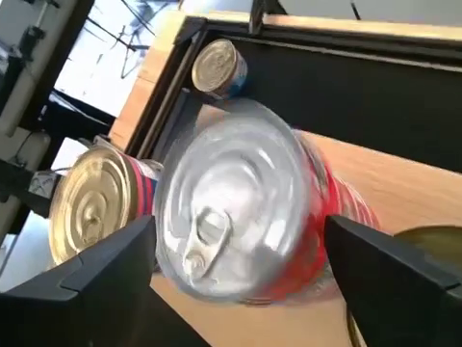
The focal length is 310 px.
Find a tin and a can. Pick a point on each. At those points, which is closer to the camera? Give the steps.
Tin: at (250, 188), depth ≈ 13.1 cm
Can: at (220, 66), depth ≈ 49.2 cm
Depths: 13.1 < 49.2
Answer: tin
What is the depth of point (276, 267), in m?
0.116
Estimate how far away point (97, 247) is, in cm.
7.8
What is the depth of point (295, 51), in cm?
46.3
